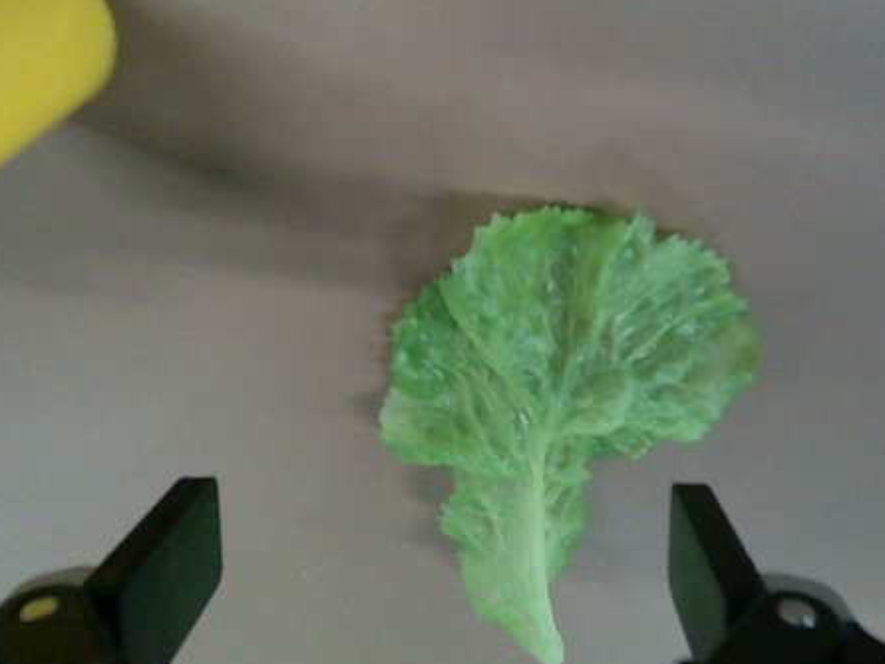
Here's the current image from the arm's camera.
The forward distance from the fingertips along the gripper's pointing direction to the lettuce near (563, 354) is 0.076 m.
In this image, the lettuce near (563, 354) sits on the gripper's right.
